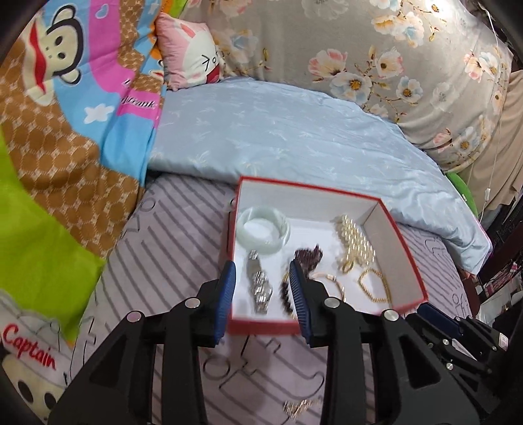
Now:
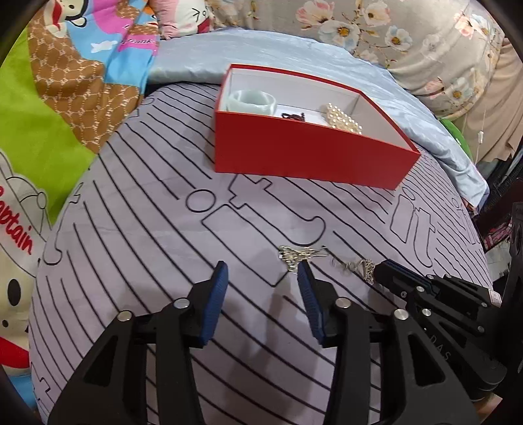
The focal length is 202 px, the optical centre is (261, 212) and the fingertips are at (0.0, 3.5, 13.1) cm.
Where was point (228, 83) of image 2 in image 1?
[239, 201]
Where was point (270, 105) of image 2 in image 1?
[283, 237]
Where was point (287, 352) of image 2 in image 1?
out of view
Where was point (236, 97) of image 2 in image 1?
[246, 219]
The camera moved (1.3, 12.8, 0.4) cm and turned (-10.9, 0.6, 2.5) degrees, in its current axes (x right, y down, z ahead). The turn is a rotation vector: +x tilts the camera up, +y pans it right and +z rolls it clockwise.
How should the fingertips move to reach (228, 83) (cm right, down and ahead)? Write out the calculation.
Same point in image 1: (239, 201)
Lens distortion: too large to triangulate
Depth by eye ≈ 22.0 cm
Right of the camera ≈ -4.3 cm
Down from the camera ≈ -16.8 cm
Offset = (right, down, depth) − fingertips = (-4.3, -16.8, 22.0) − (0.0, 3.5, 13.1) = (-4.3, -20.3, 8.9) cm
Would closing now pinch that exact spot? no
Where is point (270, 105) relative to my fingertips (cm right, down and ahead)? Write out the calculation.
Same point in image 1: (283, 237)
Lens distortion: too large to triangulate
Depth by eye ≈ 24.5 cm
Right of the camera ≈ 1.3 cm
Down from the camera ≈ -14.5 cm
Offset = (right, down, depth) − fingertips = (1.3, -14.5, 24.5) − (0.0, 3.5, 13.1) = (1.3, -18.0, 11.4) cm
Would closing now pinch that exact spot? no
